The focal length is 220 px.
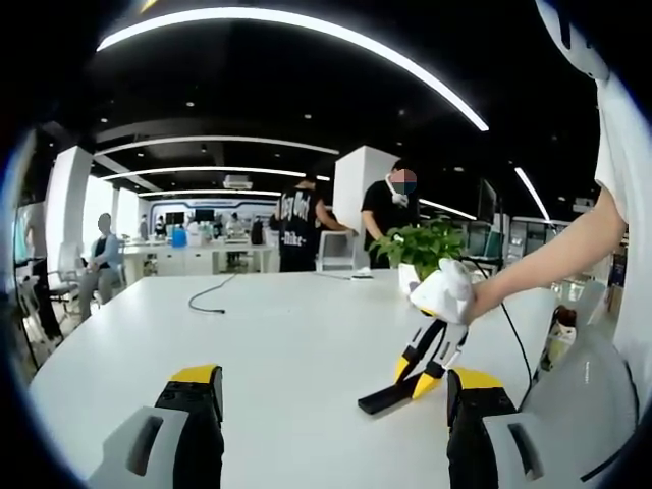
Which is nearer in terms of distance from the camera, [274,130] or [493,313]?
[493,313]

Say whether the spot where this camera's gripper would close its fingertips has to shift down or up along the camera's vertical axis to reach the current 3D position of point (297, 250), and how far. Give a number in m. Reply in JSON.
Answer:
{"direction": "up", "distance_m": 0.152}

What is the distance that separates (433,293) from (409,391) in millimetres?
152

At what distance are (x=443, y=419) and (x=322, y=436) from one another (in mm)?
163

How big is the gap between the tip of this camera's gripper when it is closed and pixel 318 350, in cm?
30.7

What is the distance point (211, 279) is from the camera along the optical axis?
0.881 m

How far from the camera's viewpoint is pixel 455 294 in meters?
0.229

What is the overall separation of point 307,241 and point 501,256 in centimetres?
166.2

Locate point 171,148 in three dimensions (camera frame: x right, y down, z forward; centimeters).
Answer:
(-323.9, -225.4, 274.8)

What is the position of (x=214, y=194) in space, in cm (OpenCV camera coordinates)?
(-318.3, -180.0, 464.2)

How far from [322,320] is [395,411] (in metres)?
0.348

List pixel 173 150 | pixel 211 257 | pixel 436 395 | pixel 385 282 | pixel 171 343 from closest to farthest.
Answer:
pixel 436 395 → pixel 171 343 → pixel 385 282 → pixel 211 257 → pixel 173 150

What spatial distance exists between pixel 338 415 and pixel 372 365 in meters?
0.142

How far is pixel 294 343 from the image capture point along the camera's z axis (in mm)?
423

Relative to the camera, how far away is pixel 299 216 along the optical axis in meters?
1.464

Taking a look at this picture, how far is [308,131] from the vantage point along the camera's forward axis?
3.057 meters

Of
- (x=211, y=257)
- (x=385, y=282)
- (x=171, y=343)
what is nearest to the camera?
(x=171, y=343)

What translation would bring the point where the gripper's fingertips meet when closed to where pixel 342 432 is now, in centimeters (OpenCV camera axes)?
(0.8, 15.4, 7.7)

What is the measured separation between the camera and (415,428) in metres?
0.201

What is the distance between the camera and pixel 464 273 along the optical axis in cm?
22.5

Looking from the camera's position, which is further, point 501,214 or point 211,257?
point 211,257

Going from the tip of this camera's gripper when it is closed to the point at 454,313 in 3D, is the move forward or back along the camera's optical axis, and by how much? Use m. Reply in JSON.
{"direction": "forward", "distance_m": 0.111}

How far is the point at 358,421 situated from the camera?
22.2 centimetres

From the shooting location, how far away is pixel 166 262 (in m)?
2.036

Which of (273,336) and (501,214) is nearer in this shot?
(273,336)

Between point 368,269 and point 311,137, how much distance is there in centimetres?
303.2

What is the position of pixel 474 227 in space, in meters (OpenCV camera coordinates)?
(4.022, -1.071, 5.343)
